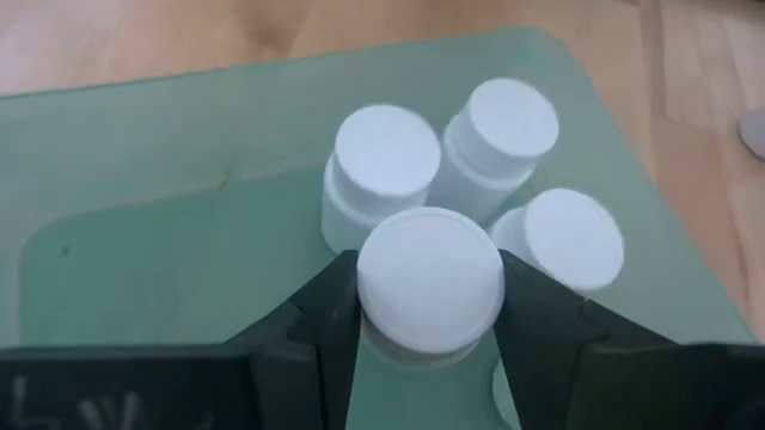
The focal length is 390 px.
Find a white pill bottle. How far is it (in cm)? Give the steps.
Position in the image: (427, 281)
Edge pixels: (424, 206), (438, 367)
Size in pixels = sqrt((438 - 424)^2 + (367 - 206)^2) = 162 px
Real size: about 4.0 cm
Depth = focal length * real size / size in pixels = 390 * 4.0 / 162 = 9.6 cm
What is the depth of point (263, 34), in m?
0.234
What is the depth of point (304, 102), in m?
0.215
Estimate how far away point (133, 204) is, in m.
0.178
